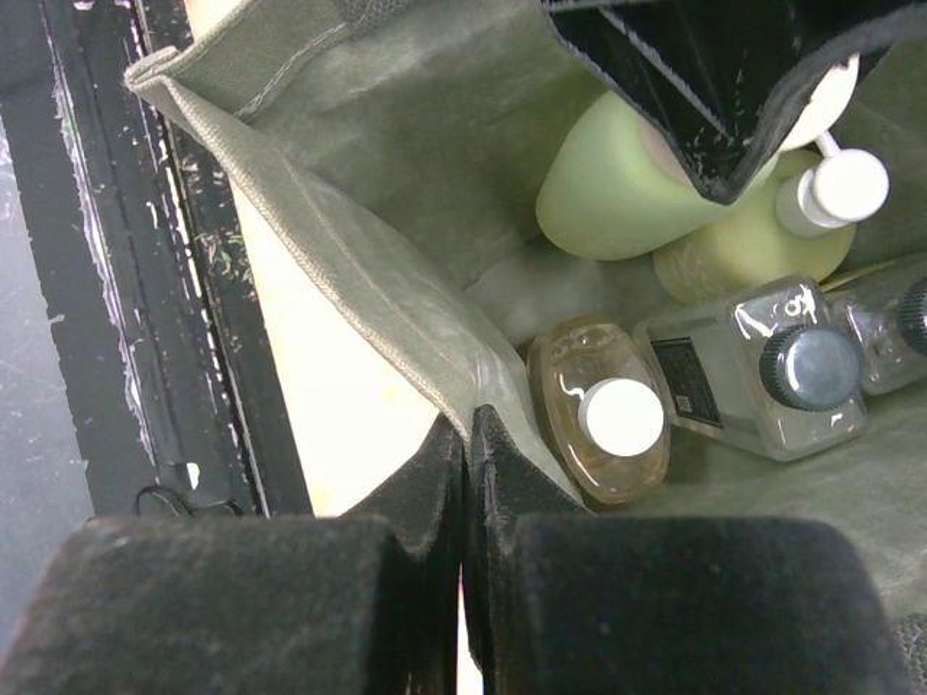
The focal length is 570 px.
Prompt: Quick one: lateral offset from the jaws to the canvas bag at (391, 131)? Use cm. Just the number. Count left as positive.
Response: 2.7

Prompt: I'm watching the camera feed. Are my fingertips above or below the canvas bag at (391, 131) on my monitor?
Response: below

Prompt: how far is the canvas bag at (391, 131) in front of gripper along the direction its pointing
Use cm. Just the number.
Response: 10.5

